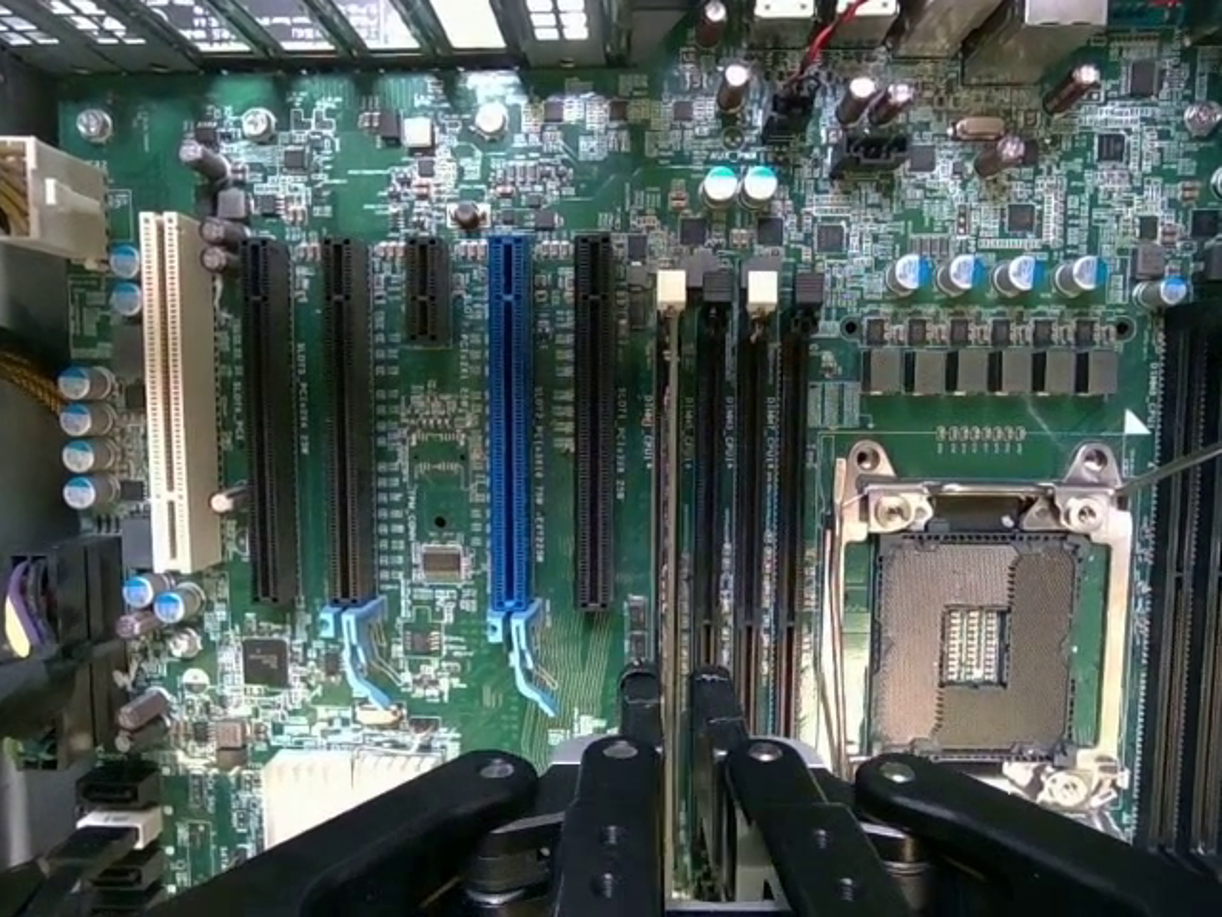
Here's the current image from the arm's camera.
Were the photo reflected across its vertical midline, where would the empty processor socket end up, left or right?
left
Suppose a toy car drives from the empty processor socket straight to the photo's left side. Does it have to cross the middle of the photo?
yes
